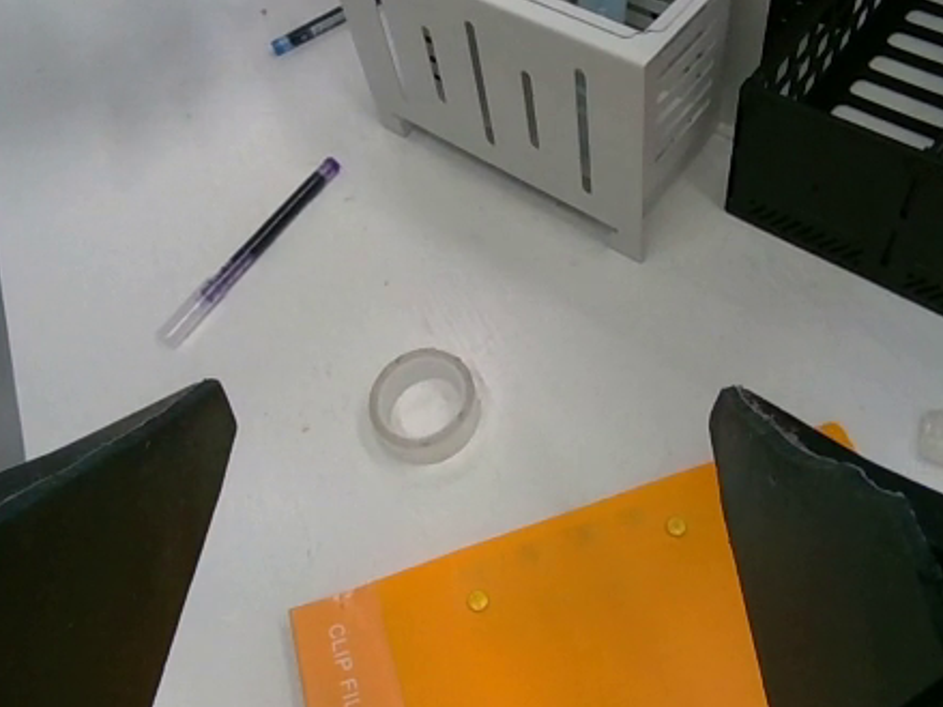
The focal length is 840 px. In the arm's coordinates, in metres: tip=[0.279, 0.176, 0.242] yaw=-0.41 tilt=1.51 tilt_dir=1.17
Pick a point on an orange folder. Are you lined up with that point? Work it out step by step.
Orange folder: at (559, 667)
Going straight down, the gripper lands at: (546, 678)
Gap right in the picture ≈ 0.006 m
Gap up in the picture ≈ 0.004 m
Picture right, in the arm's axes = (cos(yaw), sin(yaw)) = (cos(-0.41), sin(-0.41)) = (0.917, -0.399)
Picture up, in the arm's axes = (-sin(yaw), cos(yaw)) = (0.399, 0.917)
Move = gap right × picture right + gap up × picture up = 0.006 × (0.917, -0.399) + 0.004 × (0.399, 0.917) = (0.007, 0.001) m
Goal = tip + move = (0.279, 0.176) + (0.007, 0.001) = (0.286, 0.177) m
Length of the move = √(0.007² + 0.001²) = 0.007 m
Lined up (within 0.02 m)? 0.007 < 0.02, so yes
